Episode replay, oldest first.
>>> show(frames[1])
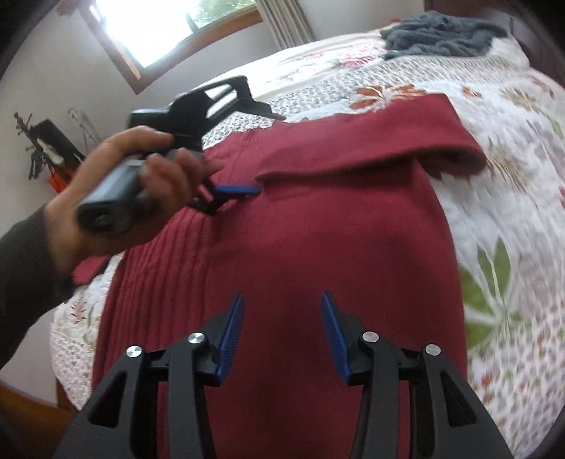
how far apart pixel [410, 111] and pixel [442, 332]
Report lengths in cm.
25.8 centimeters
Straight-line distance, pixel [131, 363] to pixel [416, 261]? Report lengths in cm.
18.8 centimeters
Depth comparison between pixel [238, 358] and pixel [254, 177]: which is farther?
pixel [254, 177]
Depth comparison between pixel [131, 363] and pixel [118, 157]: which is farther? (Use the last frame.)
pixel [118, 157]
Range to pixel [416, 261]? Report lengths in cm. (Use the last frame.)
14.8 centimeters
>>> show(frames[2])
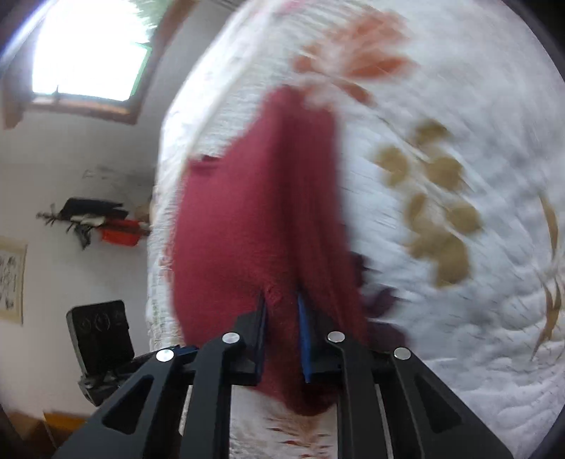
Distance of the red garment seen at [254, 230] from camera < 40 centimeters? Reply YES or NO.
YES
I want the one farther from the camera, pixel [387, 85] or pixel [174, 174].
pixel [174, 174]
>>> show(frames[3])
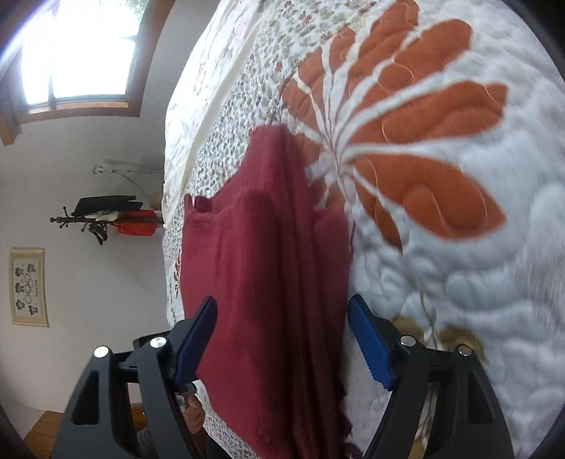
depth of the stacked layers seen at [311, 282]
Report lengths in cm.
10.9 centimeters
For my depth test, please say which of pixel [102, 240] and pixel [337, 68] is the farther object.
pixel [102, 240]
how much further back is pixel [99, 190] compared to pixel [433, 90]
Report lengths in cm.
182.9 centimeters
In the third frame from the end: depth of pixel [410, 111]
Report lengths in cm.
20.8 centimeters
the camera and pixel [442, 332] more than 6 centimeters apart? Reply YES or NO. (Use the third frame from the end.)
YES
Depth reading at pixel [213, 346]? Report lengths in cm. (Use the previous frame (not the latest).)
7.5 centimeters
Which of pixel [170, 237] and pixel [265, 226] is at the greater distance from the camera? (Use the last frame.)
pixel [170, 237]
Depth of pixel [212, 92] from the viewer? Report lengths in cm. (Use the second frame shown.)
47.3 centimeters
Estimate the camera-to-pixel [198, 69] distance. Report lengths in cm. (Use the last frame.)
55.8 centimeters
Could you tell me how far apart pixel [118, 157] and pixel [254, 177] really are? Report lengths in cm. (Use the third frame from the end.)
17.9 centimeters
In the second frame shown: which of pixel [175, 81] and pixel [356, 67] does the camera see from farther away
pixel [175, 81]
